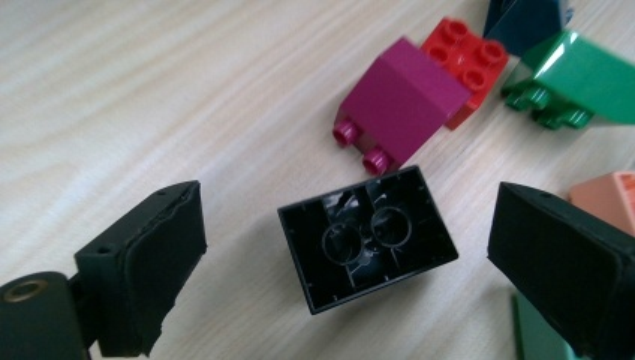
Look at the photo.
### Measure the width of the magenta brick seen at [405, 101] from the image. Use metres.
0.040 m.

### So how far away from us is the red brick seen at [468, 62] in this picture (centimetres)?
12.8 cm.

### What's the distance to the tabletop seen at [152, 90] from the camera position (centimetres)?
13.3 cm.

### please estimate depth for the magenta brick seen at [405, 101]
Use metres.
0.110 m.

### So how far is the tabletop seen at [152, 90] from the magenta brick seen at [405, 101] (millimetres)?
101 mm.

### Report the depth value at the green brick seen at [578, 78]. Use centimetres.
11.6 cm.

